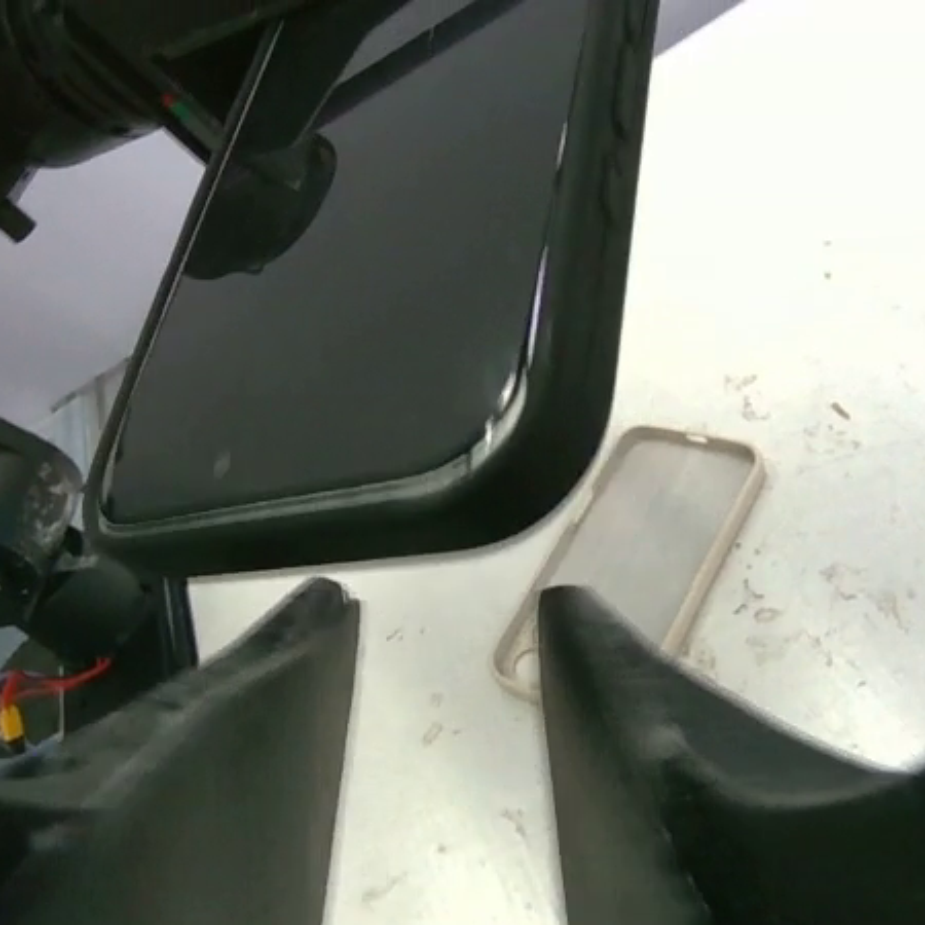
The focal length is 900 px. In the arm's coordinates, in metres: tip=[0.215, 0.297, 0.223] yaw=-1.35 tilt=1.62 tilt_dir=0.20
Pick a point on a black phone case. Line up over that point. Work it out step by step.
Black phone case: pixel (508, 494)
Spot straight below the gripper: (444, 601)
Gap right in the picture: about 0.034 m
Gap up in the picture: about -0.035 m (as if seen from straight overhead; perspective puts the point's pixel above the landing spot)
Picture right, in the arm's axes = (cos(yaw), sin(yaw)) = (cos(-1.35), sin(-1.35)) = (0.219, -0.976)
Picture up, in the arm's axes = (-sin(yaw), cos(yaw)) = (0.976, 0.219)
Move = gap right * picture right + gap up * picture up = 0.034 * (0.219, -0.976) + (-0.035) * (0.976, 0.219) = (-0.027, -0.041) m
Goal = tip + move = (0.215, 0.297) + (-0.027, -0.041) = (0.188, 0.256) m
Length of the move = sqrt((-0.027)^2 + (-0.041)^2) = 0.049 m
Lined up to begin with (within 0.02 m)? 0.049 >= 0.02, so no
